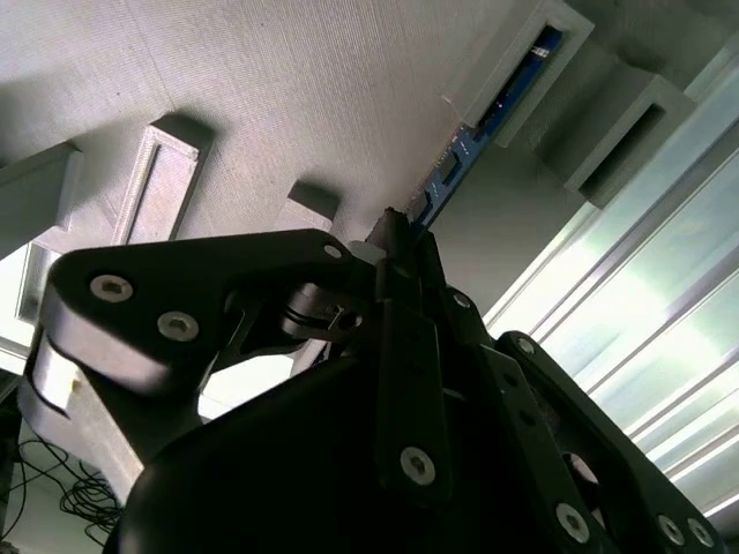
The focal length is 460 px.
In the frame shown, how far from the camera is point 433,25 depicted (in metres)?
0.131

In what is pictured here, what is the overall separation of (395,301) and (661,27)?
11.3cm

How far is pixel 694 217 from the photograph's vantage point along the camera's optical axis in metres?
0.164

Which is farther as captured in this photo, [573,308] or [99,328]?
[573,308]

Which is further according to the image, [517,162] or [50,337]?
[517,162]

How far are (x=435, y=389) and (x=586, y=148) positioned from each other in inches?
3.54

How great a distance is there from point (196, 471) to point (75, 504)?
1998 mm

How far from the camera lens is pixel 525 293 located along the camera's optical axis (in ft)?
0.607

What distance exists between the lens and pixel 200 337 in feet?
0.236

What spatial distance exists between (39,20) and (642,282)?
8.85 inches

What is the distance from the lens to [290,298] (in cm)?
10.6

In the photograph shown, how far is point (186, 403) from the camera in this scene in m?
0.072

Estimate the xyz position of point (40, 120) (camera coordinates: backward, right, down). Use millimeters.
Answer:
(-150, -109, -51)

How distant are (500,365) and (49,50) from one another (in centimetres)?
15.9

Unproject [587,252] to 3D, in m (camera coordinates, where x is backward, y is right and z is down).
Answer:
(-0.174, 0.084, -0.008)

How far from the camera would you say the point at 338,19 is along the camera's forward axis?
131 millimetres

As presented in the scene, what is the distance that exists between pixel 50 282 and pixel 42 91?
0.113m

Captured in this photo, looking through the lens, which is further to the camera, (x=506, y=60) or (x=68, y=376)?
(x=506, y=60)

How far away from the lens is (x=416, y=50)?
0.135 m

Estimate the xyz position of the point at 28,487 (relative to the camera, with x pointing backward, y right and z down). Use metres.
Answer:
(-1.566, -1.176, 0.739)

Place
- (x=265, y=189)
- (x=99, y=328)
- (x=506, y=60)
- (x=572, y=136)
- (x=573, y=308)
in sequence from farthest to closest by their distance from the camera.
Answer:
(x=573, y=308) → (x=265, y=189) → (x=572, y=136) → (x=506, y=60) → (x=99, y=328)

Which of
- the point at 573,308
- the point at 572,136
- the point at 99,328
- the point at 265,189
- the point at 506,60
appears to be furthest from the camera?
the point at 573,308

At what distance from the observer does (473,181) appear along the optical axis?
0.155 metres
